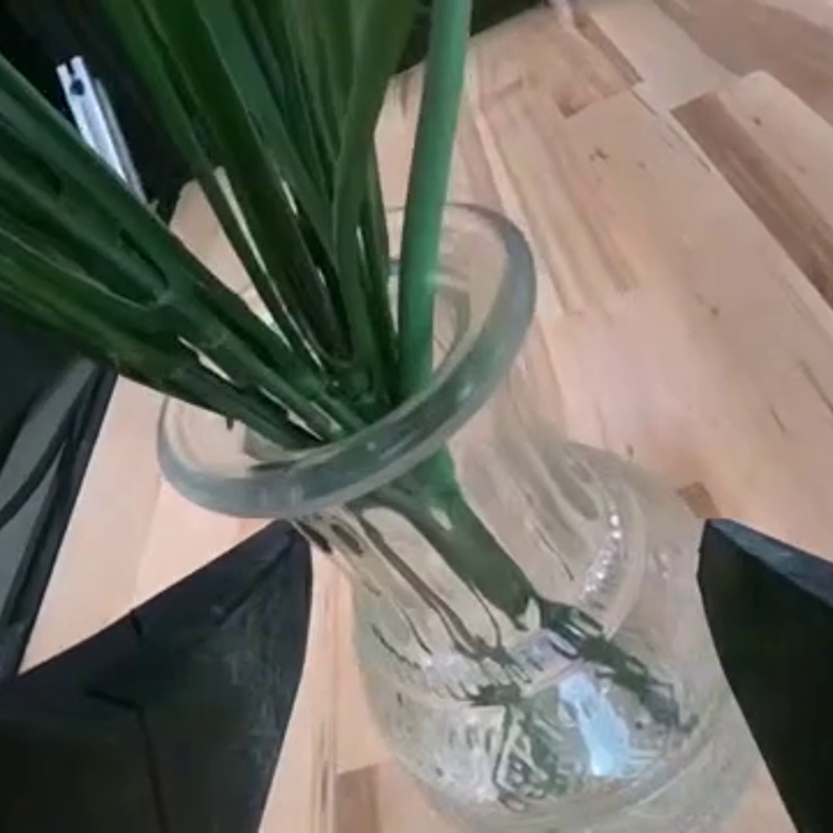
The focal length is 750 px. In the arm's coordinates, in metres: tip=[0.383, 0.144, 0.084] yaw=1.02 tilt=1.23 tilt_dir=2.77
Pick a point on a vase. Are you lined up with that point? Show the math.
Vase: pixel (568, 716)
Going straight down, the gripper lands at: (673, 756)
Offset right in the picture ≈ -0.015 m
Offset up in the picture ≈ 0.004 m
Picture right, in the arm's axes = (cos(yaw), sin(yaw)) = (cos(1.02), sin(1.02)) = (0.523, 0.852)
Picture up, in the arm's axes = (-sin(yaw), cos(yaw)) = (-0.852, 0.523)
Move = offset right × picture right + offset up × picture up = -0.015 × (0.523, 0.852) + 0.004 × (-0.852, 0.523) = (-0.011, -0.011) m
Target = tip + move = (0.383, 0.144) + (-0.011, -0.011) = (0.372, 0.133) m
Distance to move = √((-0.011)² + (-0.011)²) = 0.016 m
Lined up (within 0.02 m)? 0.016 < 0.02, so yes
